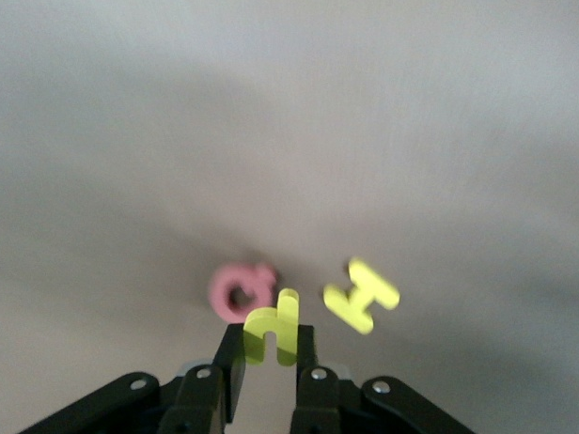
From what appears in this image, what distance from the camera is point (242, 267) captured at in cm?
19.9

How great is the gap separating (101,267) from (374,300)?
153 millimetres

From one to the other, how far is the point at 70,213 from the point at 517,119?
0.232m

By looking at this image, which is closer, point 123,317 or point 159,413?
point 159,413

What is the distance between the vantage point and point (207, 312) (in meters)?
0.207

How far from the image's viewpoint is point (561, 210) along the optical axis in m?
0.183

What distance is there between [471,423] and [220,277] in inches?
6.99

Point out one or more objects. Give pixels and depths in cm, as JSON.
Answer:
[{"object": "yellow lowercase letter", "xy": [288, 327], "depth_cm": 15.1}]

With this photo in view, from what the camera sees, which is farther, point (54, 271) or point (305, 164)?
point (54, 271)

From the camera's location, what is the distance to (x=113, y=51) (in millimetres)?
173

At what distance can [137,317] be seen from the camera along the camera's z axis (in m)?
0.210

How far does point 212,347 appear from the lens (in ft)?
0.699

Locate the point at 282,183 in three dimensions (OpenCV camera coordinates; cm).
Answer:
(-0.4, -1.7, 18.6)

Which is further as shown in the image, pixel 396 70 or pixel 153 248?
pixel 153 248

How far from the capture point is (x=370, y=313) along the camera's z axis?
0.203 metres

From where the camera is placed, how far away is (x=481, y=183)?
182 mm

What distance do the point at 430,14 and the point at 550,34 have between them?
5.5 centimetres

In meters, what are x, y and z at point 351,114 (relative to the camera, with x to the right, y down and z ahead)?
(0.030, -0.050, 0.176)
